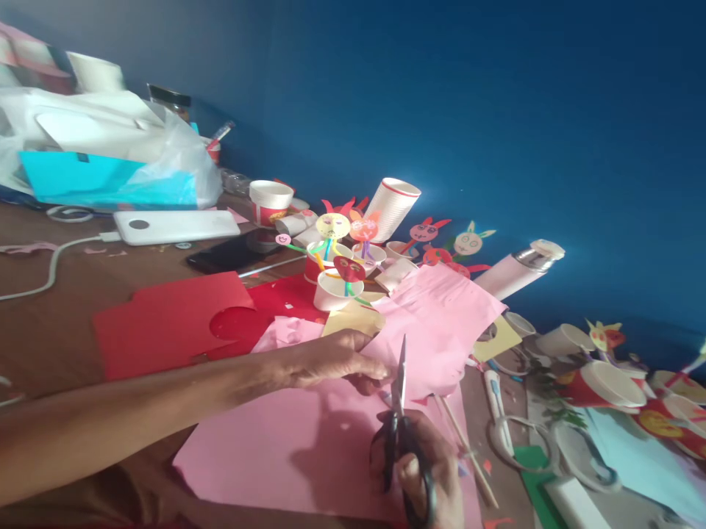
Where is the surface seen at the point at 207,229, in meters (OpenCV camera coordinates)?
(-0.243, -0.080, 0.421)

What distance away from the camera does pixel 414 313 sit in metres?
0.328

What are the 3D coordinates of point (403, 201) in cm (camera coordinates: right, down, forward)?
(9.0, -14.5, 39.4)

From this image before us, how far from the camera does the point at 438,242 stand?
45.7 centimetres

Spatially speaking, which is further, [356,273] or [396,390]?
[356,273]

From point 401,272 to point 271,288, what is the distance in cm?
22.2

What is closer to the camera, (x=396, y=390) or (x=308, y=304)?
(x=396, y=390)

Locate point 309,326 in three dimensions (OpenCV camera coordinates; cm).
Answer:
(-6.1, 11.8, 34.3)

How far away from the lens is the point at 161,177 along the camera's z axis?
15.43 inches

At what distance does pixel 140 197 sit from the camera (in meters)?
0.408

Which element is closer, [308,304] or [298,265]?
[308,304]

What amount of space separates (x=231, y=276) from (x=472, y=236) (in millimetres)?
415

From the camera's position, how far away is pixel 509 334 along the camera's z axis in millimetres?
388

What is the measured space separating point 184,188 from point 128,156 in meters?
0.119

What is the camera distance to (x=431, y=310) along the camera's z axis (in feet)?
1.088

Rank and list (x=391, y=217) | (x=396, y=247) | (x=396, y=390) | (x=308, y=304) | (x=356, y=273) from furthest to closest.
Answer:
1. (x=396, y=247)
2. (x=391, y=217)
3. (x=308, y=304)
4. (x=356, y=273)
5. (x=396, y=390)

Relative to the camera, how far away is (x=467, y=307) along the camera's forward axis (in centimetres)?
33.2

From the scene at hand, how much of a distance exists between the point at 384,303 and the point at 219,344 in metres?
0.212

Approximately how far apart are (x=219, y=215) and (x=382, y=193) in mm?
297

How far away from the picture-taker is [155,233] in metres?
0.381

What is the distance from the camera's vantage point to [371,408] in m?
0.275

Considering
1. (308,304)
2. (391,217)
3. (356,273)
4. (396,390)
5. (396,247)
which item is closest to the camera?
(396,390)

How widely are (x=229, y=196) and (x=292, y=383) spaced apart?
57.4 centimetres
